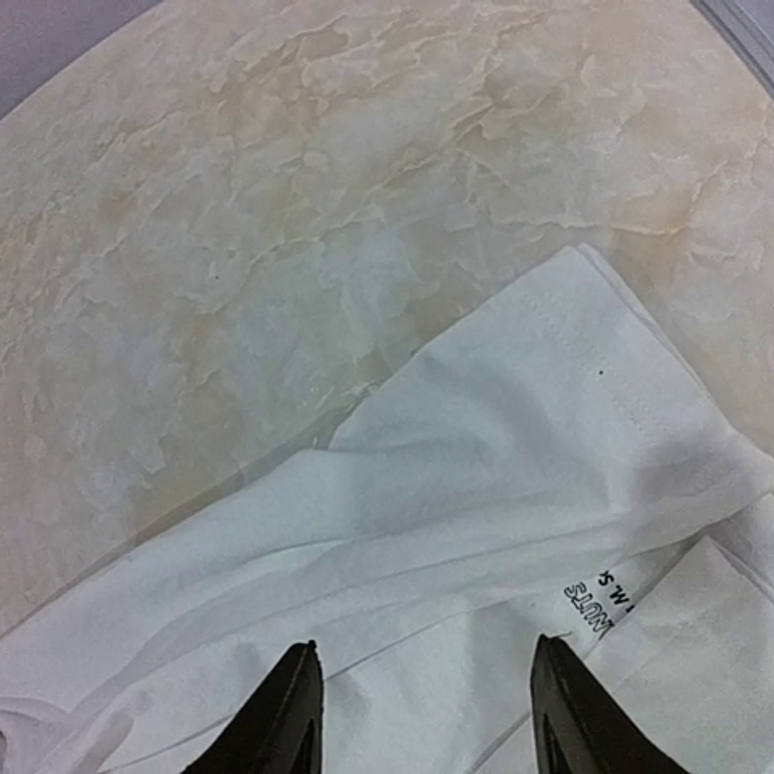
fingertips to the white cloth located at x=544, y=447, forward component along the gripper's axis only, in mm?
99mm
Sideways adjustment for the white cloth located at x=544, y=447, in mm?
right: 42mm
